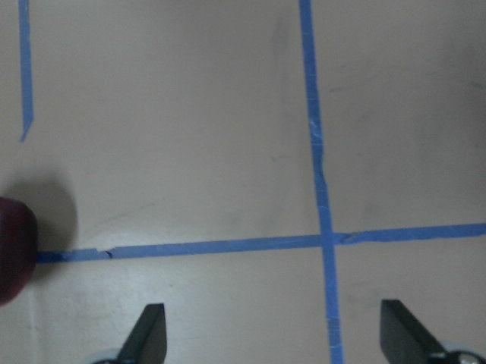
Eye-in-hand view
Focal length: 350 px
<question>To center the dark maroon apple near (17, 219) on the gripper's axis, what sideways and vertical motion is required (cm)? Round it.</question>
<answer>19 centimeters left, 2 centimeters up</answer>
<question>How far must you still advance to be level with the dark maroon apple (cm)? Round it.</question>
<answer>12 centimeters</answer>
